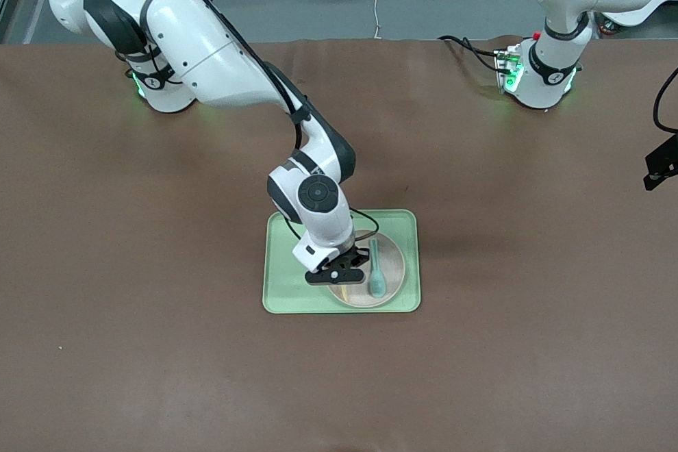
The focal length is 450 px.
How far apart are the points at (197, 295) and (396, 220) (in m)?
0.533
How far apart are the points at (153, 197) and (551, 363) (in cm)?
108.6
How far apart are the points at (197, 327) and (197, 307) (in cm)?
4.8
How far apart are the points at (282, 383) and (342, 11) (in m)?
2.229
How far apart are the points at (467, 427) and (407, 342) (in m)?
0.222
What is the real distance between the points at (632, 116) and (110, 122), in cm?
148.6
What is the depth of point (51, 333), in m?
1.088
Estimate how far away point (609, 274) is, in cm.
110.9
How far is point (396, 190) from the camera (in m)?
1.207
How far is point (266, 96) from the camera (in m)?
0.764
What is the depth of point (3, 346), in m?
1.073
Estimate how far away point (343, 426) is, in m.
0.995
